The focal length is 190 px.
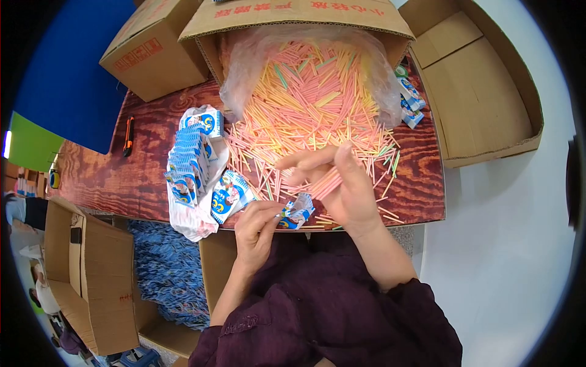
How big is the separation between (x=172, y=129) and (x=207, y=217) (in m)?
0.277

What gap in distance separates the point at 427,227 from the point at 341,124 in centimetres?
88.3

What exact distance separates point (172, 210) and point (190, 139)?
0.192 metres

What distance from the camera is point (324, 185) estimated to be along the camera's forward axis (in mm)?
220

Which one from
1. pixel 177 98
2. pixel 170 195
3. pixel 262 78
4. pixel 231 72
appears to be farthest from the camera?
pixel 177 98

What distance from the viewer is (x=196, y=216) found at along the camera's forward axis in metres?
0.407

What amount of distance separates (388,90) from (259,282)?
49.3 centimetres

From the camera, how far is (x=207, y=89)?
0.462m

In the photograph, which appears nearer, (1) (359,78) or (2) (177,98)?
(1) (359,78)

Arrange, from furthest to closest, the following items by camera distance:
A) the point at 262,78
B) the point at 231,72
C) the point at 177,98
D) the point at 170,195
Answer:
the point at 177,98
the point at 170,195
the point at 262,78
the point at 231,72

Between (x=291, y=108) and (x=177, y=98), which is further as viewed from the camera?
(x=177, y=98)

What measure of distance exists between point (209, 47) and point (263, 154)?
11.60 inches

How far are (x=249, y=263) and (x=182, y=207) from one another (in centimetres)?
25.0

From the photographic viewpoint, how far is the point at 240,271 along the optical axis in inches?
11.55

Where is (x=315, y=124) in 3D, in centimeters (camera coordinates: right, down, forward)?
(4.7, -12.6, 40.0)

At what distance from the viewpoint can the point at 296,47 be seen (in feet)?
1.168

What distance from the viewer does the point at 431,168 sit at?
41.6 centimetres

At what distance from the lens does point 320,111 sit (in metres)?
0.399

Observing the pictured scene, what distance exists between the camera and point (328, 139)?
1.321 ft

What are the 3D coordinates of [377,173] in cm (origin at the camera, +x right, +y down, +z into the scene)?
(19.9, -2.0, 41.6)

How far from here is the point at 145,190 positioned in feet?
1.374

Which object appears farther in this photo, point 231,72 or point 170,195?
point 170,195

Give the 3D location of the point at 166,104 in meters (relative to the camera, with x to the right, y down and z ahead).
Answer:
(-0.396, -0.243, 0.456)
